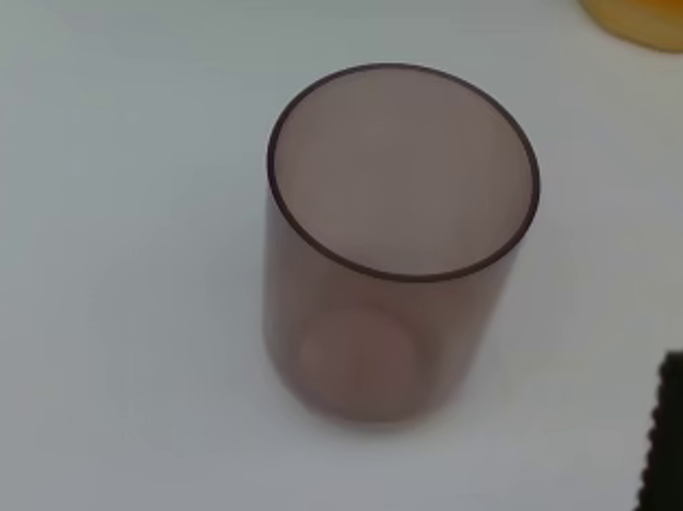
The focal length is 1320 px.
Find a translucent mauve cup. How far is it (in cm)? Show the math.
Position in the image: (401, 235)
Endpoints: (395, 424), (406, 65)
Size in the image = sqrt((406 - 395)^2 + (424 - 65)^2) = 359 px
True size: about 10.4 cm
Distance from the camera = focal length * true size / size in the image = 1320 * 10.4 / 359 = 38.2 cm
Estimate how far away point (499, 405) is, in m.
0.395
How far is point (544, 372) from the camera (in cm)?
40.2
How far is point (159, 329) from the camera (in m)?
0.411
